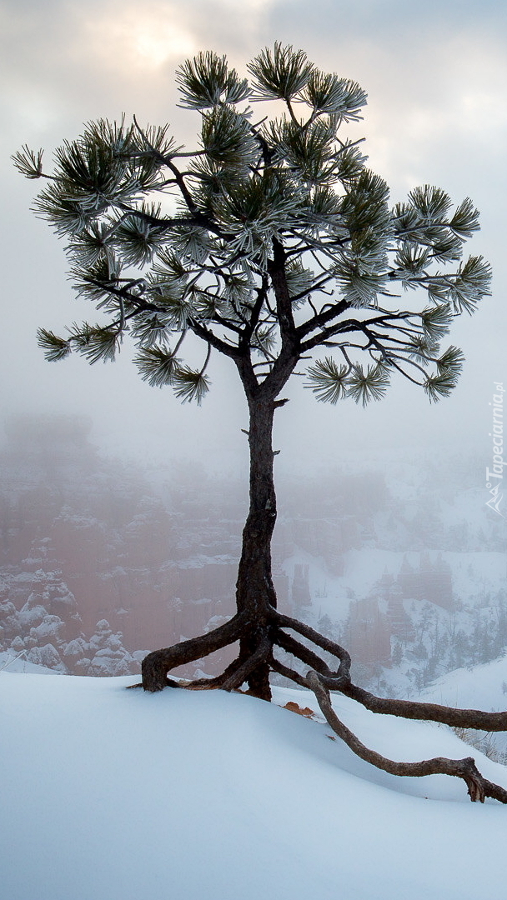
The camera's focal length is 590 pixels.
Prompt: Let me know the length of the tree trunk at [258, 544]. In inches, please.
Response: 46.7

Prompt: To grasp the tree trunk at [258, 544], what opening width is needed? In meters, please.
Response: 0.109

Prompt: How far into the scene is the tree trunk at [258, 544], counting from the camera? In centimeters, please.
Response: 237.7

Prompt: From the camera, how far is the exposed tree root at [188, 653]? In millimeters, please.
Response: 2137

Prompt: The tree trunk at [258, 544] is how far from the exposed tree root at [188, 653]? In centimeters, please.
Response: 49.8

